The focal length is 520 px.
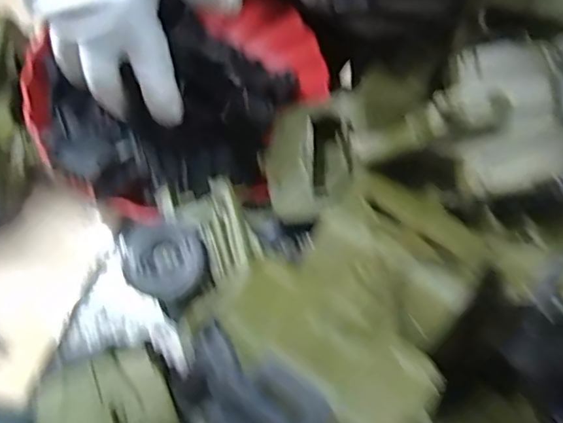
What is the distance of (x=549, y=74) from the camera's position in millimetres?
276

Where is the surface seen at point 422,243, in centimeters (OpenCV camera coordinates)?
(6.8, 1.6, 25.9)

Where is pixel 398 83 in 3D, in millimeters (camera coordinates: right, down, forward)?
(90, -99, 416)

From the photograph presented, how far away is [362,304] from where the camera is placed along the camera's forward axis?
0.195 m

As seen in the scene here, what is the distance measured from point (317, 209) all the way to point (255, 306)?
146 millimetres

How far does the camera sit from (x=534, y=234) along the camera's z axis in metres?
0.301

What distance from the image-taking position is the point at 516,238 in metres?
0.302

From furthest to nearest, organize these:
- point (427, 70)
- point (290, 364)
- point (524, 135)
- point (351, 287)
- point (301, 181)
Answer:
point (427, 70)
point (301, 181)
point (524, 135)
point (351, 287)
point (290, 364)

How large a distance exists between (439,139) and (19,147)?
30.7 centimetres

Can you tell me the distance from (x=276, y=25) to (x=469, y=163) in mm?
279

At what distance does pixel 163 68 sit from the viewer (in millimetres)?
307

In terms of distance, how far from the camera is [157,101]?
32.4 centimetres

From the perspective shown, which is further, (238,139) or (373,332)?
(238,139)

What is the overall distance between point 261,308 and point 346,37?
0.352 m

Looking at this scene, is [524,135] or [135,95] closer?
[524,135]

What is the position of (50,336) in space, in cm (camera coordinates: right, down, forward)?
(-17.7, 9.6, 38.4)

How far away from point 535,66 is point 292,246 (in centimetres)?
17.2

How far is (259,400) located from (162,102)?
0.212 m

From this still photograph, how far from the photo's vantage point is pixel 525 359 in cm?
25.6

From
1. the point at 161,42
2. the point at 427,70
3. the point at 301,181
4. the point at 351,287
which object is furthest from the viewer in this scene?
the point at 427,70

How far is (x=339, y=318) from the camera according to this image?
19.1cm

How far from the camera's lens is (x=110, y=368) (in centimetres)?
30.4

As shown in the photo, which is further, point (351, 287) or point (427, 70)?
point (427, 70)
